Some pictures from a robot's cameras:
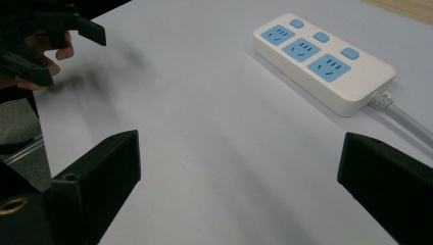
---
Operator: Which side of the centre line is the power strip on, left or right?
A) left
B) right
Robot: B)
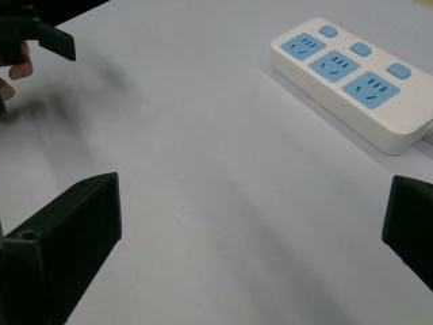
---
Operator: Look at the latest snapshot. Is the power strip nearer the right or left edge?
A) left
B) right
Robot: B)
